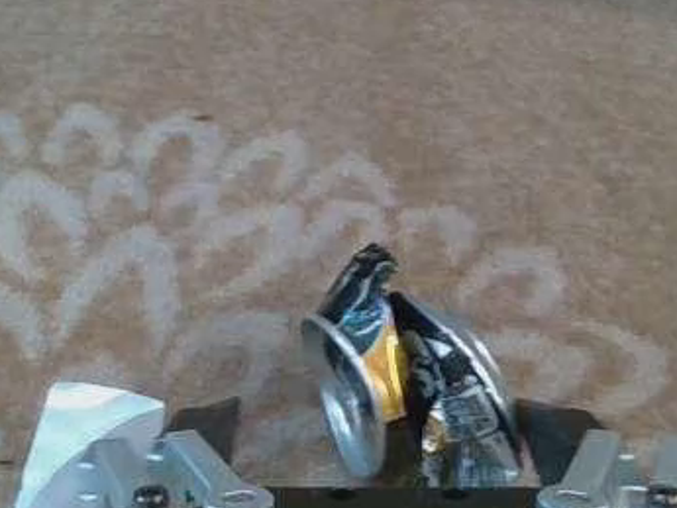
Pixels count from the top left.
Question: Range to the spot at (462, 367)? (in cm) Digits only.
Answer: 20.7

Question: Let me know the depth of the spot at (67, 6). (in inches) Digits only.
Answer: 17.5

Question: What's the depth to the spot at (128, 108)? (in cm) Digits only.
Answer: 37.6

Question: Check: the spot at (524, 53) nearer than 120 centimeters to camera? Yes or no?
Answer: Yes.

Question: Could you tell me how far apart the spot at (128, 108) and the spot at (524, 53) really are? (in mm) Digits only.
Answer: 242

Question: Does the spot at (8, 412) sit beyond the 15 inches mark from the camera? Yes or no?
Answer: No.

